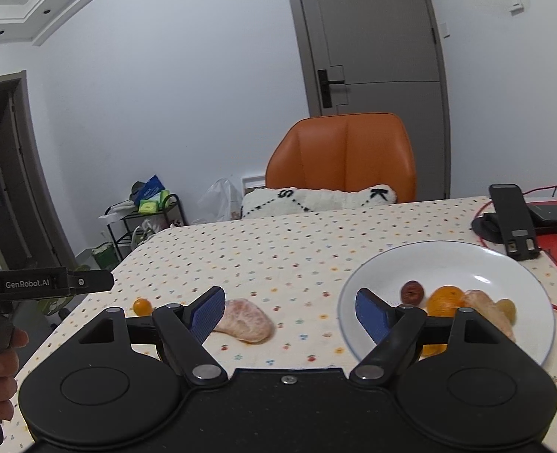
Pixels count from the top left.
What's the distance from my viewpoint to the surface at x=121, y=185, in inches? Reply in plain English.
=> The depth of the surface at x=121, y=185 is 79.0 inches.
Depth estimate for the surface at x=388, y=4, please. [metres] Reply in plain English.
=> The distance between the lens and the surface at x=388, y=4 is 1.185 metres.
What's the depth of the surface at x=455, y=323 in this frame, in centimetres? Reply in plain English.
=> From the viewpoint of this photo, the surface at x=455, y=323 is 7.2 centimetres away.
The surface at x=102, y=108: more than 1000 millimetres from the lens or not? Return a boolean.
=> true
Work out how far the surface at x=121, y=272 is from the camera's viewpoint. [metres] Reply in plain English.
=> Measured from the camera, the surface at x=121, y=272 is 0.446 metres away.
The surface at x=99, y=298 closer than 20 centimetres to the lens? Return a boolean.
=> false
